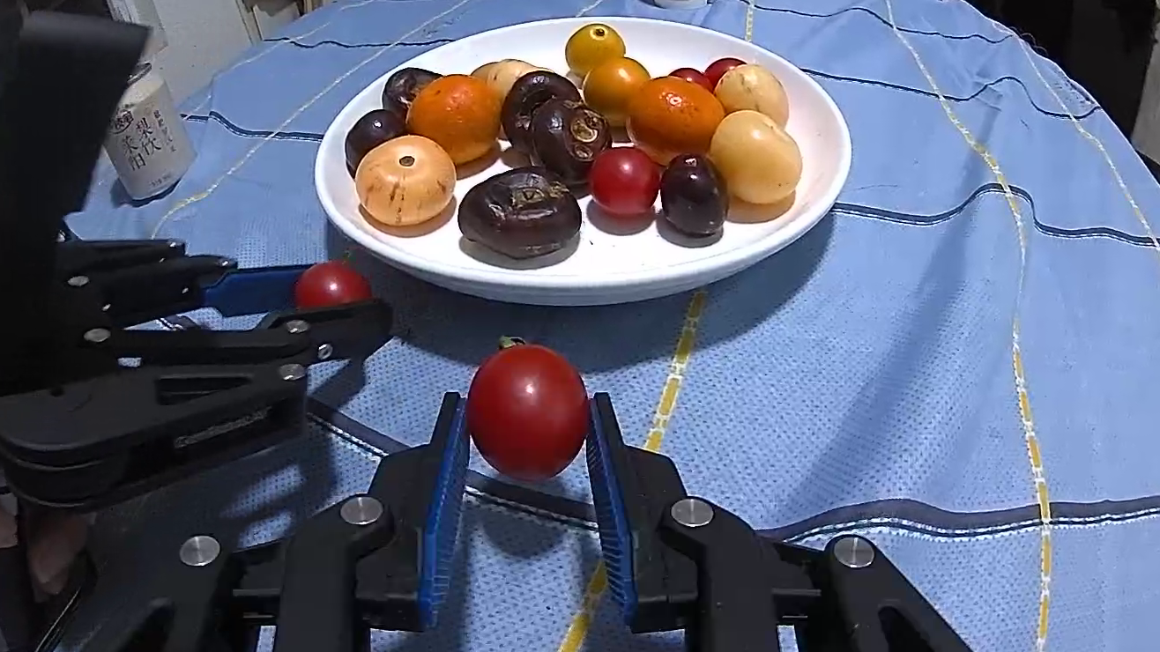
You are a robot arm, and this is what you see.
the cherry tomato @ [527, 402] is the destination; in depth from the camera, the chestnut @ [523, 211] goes closer
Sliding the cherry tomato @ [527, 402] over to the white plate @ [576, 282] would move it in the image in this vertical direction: up.
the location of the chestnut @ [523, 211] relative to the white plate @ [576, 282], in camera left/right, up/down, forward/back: 0.016 m left, 0.026 m up and 0.043 m forward
